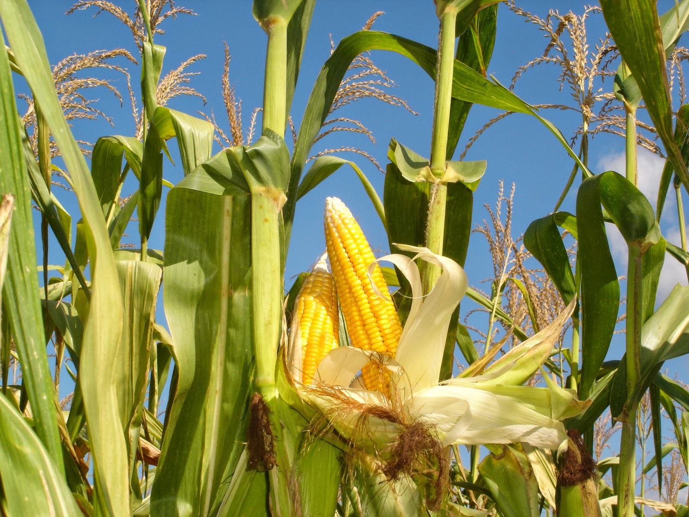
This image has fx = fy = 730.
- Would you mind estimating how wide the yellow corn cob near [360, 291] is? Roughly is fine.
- 41 millimeters.
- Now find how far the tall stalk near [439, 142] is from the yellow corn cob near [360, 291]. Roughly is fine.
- 139 millimeters.
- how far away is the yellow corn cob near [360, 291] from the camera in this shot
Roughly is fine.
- 599 millimeters.
